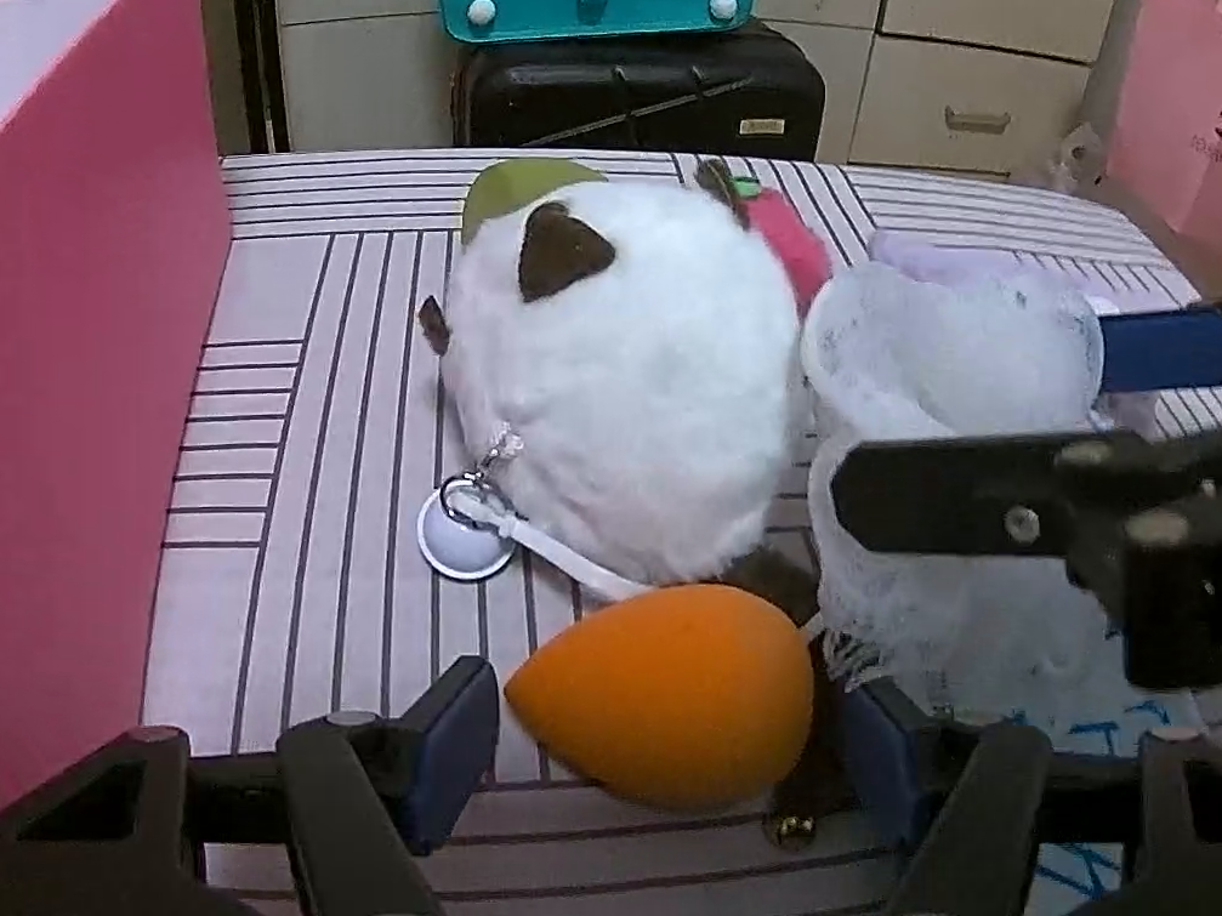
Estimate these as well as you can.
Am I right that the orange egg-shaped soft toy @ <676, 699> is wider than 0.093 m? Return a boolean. False
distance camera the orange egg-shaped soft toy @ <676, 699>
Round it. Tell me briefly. Looks like 0.14 m.
